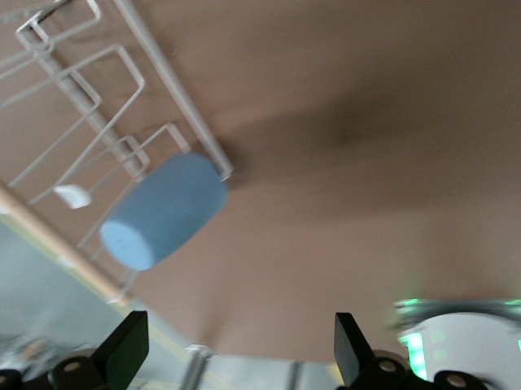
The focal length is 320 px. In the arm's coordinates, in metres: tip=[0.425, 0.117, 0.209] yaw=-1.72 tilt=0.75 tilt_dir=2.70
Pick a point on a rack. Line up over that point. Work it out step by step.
Rack: pixel (98, 89)
Where the gripper would land: (306, 114)
Offset right in the picture ≈ -0.231 m
Offset up in the picture ≈ 0.001 m
Picture right, in the arm's axes = (cos(yaw), sin(yaw)) = (cos(-1.72), sin(-1.72)) = (-0.149, -0.989)
Picture up, in the arm's axes = (-sin(yaw), cos(yaw)) = (0.989, -0.149)
Move = offset right · picture right + offset up · picture up = -0.231 · (-0.149, -0.989) + 0.001 · (0.989, -0.149) = (0.035, 0.228) m
New position = tip + move = (0.425, 0.117) + (0.035, 0.228) = (0.460, 0.345) m
Length of the move = √(0.035² + 0.228²) = 0.231 m
Lined up already (within 0.02 m)? 0.231 ≥ 0.02, so no
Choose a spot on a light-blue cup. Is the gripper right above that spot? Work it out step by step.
Light-blue cup: pixel (163, 211)
Where the gripper would land: (306, 114)
Offset right in the picture ≈ -0.104 m
Offset up in the picture ≈ -0.043 m
Picture right, in the arm's axes = (cos(yaw), sin(yaw)) = (cos(-1.72), sin(-1.72)) = (-0.149, -0.989)
Picture up, in the arm's axes = (-sin(yaw), cos(yaw)) = (0.989, -0.149)
Move = offset right · picture right + offset up · picture up = -0.104 · (-0.149, -0.989) + (-0.043) · (0.989, -0.149) = (-0.027, 0.109) m
New position = tip + move = (0.425, 0.117) + (-0.027, 0.109) = (0.398, 0.226) m
Length of the move = √((-0.027)² + 0.109²) = 0.112 m
Lined up (within 0.02 m)? 0.112 ≥ 0.02, so no
